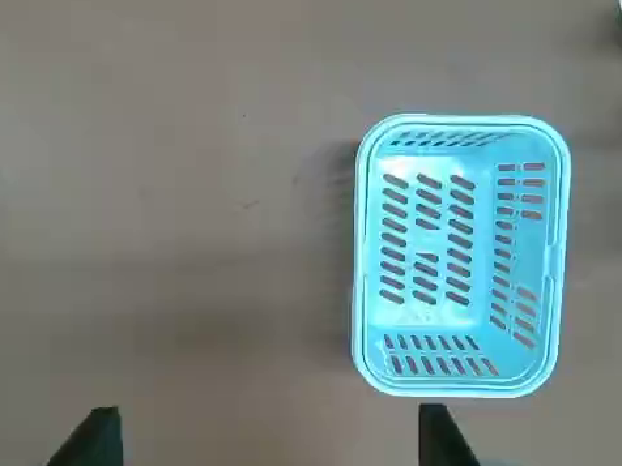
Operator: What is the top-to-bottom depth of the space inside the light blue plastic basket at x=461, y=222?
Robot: 14.9 centimetres.
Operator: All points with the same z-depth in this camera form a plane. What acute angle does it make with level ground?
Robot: 7 deg.
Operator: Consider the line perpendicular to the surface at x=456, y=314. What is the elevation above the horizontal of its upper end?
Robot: 89 deg.
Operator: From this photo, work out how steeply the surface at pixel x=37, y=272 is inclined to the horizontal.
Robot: 0 deg.
